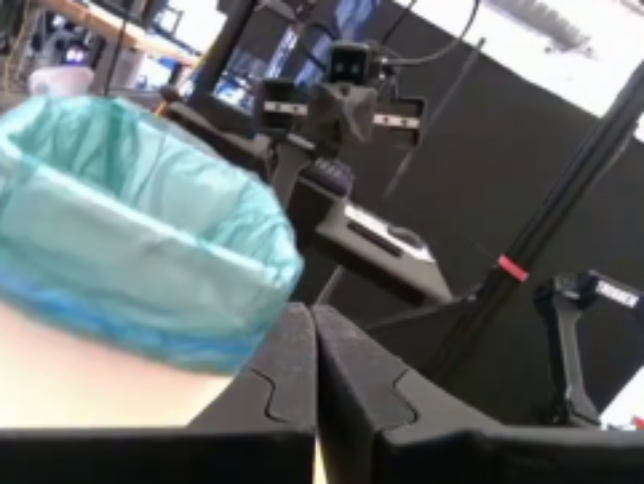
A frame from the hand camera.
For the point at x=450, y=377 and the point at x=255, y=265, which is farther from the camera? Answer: point at x=450, y=377
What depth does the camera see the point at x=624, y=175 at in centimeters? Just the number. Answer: 244.8
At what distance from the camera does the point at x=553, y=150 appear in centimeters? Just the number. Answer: 257.5
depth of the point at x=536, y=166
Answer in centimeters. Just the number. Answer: 259.8
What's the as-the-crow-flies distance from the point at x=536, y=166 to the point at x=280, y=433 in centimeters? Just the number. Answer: 279.9
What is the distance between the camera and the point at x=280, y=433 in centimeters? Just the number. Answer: 3.6
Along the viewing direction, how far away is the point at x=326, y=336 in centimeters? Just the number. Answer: 8.8
